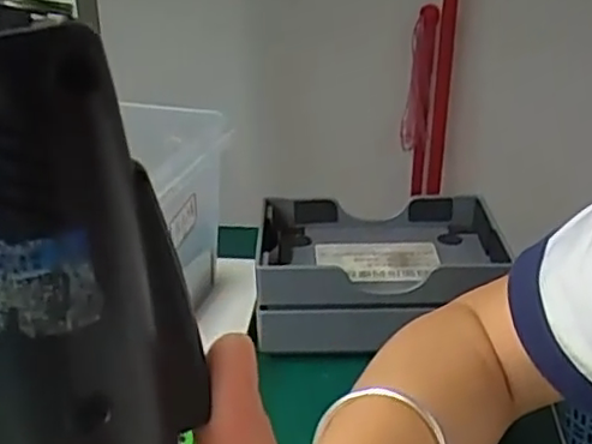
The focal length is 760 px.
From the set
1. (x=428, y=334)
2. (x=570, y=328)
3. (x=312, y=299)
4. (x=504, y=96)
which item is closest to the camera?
(x=570, y=328)

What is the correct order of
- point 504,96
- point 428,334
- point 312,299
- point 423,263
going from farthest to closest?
point 504,96, point 423,263, point 312,299, point 428,334

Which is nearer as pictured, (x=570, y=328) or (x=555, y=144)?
(x=570, y=328)

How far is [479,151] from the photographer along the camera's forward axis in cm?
101.0

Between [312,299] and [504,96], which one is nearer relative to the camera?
[312,299]

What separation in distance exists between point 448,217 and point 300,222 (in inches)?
4.03

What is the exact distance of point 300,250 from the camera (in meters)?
0.51

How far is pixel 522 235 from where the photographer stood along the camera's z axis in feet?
3.51

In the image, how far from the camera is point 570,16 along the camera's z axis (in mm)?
980

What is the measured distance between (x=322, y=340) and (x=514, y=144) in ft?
2.14

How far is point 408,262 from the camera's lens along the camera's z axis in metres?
0.49

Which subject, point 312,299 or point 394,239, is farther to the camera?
point 394,239

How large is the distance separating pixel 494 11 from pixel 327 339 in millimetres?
641

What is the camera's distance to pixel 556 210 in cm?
107.6

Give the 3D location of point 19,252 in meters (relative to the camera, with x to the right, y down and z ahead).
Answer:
(-0.040, 0.004, 0.111)

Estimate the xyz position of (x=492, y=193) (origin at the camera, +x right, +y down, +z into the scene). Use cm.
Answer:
(27.2, -3.9, 103.4)

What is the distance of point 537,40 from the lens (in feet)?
3.21

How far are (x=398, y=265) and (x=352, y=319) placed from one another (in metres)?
0.06

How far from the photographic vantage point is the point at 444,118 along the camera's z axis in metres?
0.99

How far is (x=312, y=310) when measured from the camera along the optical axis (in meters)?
0.45

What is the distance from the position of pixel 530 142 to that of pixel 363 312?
2.166 ft

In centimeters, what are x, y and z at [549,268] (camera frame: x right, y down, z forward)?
(10.8, 2.0, 31.9)

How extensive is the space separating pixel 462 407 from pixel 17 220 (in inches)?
10.31
